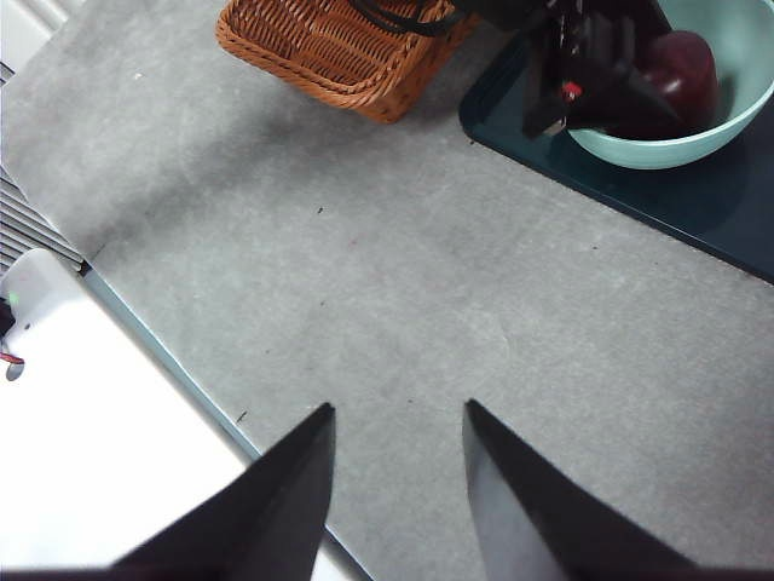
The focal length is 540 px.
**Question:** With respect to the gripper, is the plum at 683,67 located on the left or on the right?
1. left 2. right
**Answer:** 2

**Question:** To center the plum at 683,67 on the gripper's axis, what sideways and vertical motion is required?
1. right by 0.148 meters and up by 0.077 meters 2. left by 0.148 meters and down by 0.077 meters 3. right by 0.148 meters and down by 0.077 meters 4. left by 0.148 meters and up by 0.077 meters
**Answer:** 1

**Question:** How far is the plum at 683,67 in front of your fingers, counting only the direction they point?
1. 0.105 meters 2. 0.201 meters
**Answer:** 2

